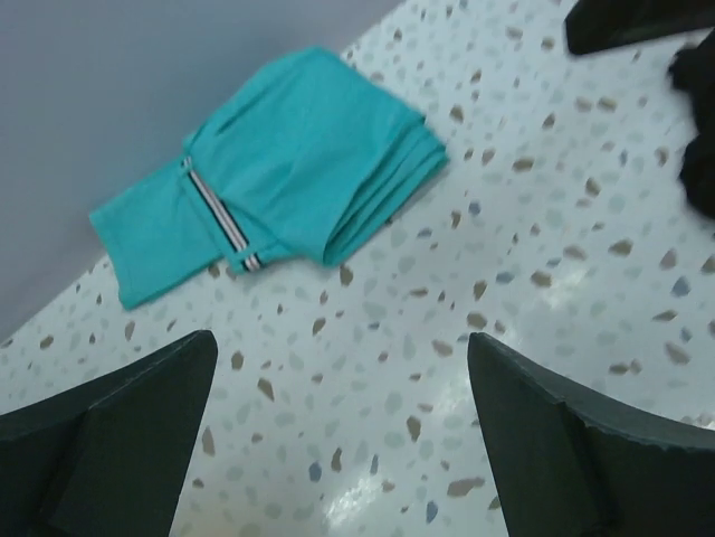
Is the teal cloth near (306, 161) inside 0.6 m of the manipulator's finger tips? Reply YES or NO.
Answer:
YES
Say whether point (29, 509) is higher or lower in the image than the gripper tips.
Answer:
lower
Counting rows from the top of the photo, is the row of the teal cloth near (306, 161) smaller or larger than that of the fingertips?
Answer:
smaller
